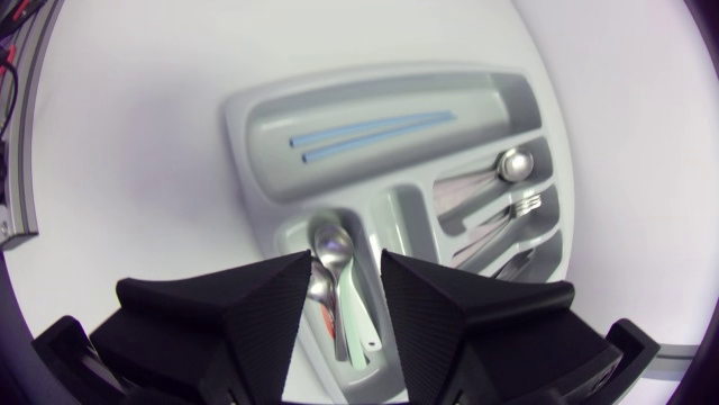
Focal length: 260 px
range to point column 353, row 185 - 169 mm.
point column 356, row 370 distance from viewpoint - 197 mm.
point column 352, row 194/point column 512, row 95 farther from lens - Point column 512, row 95.
real distance point column 352, row 194 to point column 184, row 189 - 124 mm.
point column 184, row 189 distance from viewpoint - 161 mm.
point-to-point distance point column 356, row 370–point column 353, row 185 - 175 mm.
point column 270, row 120 distance to camera - 186 mm.
